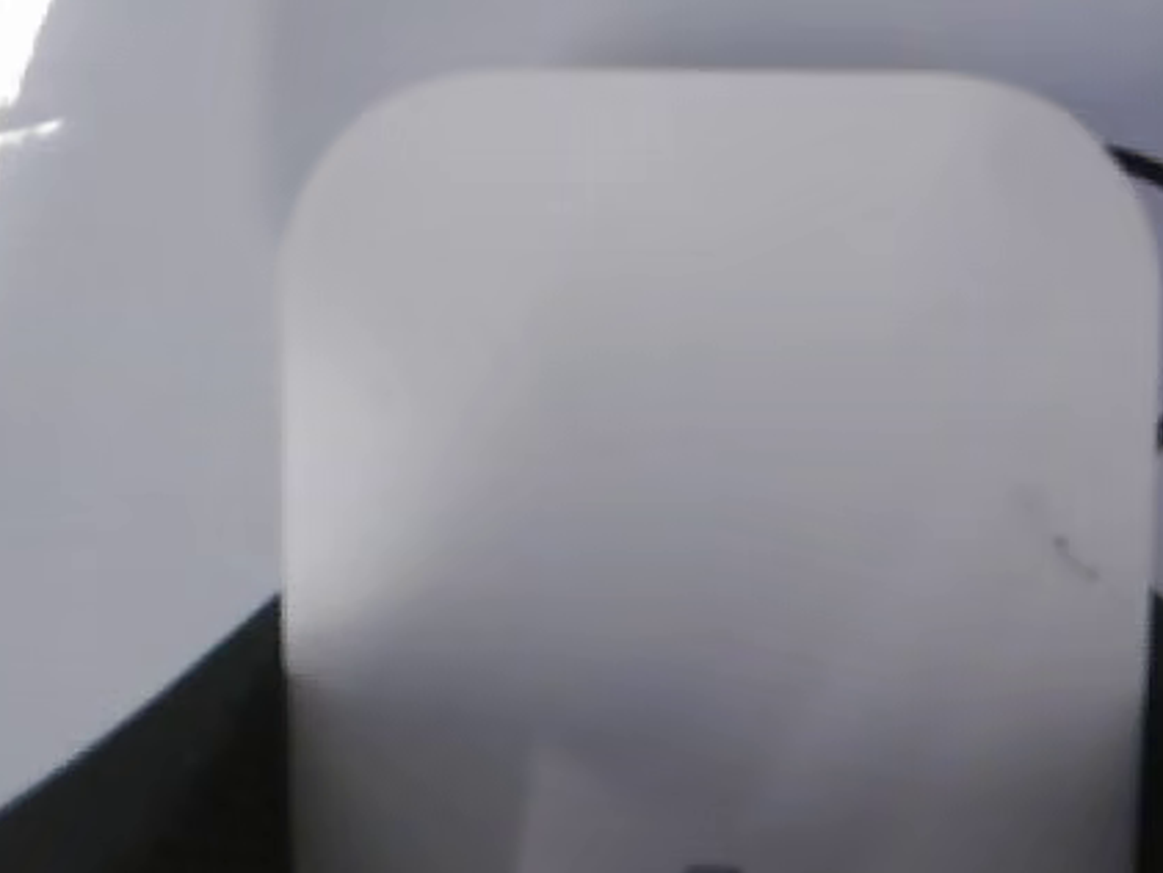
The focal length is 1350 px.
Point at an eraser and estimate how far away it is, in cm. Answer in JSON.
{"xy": [716, 479], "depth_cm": 9.6}
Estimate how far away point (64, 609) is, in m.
0.141
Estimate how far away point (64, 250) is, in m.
0.132
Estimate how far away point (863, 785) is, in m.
0.098
